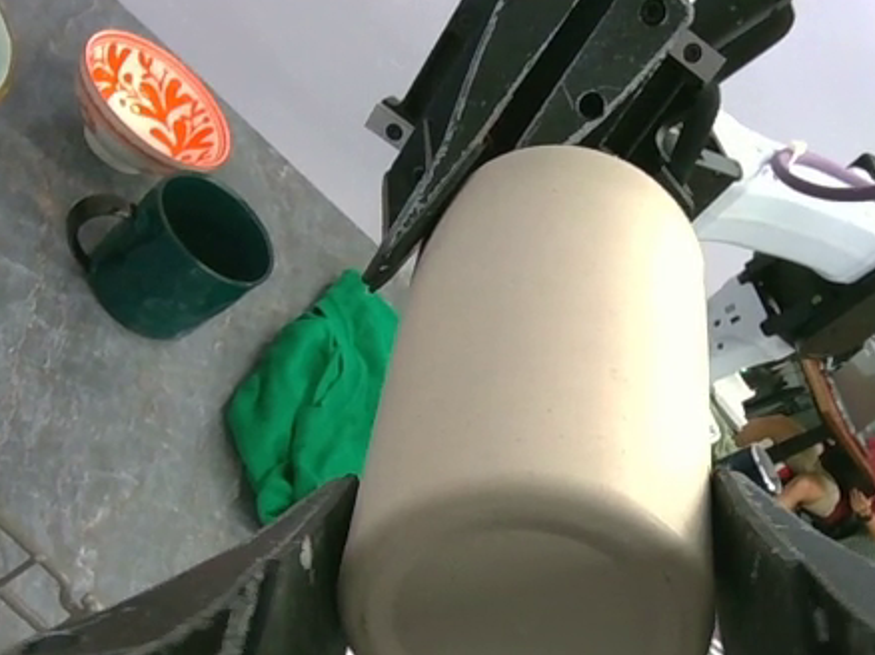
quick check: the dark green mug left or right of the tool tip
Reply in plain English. The side of the gripper that the dark green mug is on is the left.
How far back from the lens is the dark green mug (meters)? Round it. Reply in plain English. Along the camera's viewing axis, the dark green mug is 0.48 metres out.
